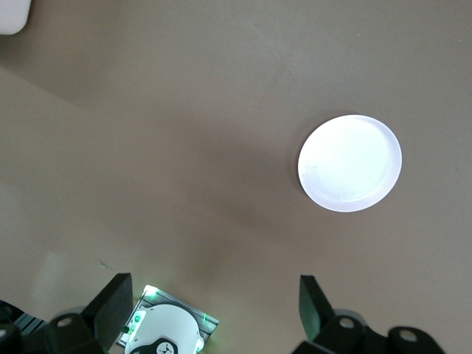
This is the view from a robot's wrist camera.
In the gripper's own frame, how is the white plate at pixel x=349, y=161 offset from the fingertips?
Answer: Right 22.6 cm, then up 4.7 cm, then forward 37.8 cm.
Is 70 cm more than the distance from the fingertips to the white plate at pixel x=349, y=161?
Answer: Yes.
